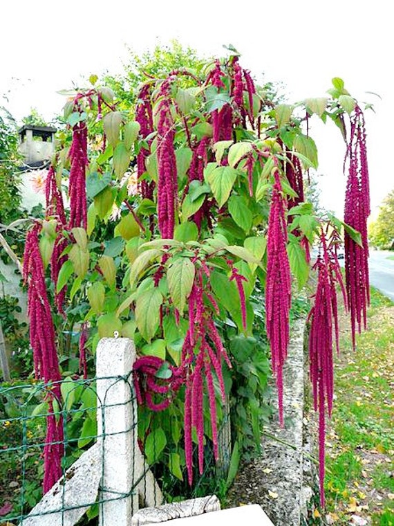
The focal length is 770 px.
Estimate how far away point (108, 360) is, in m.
1.882
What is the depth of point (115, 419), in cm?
188.4
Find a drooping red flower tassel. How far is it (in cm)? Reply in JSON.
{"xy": [43, 354], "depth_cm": 195.3}
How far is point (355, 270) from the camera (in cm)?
192.8
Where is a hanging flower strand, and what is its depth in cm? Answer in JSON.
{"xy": [278, 290], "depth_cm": 159.3}
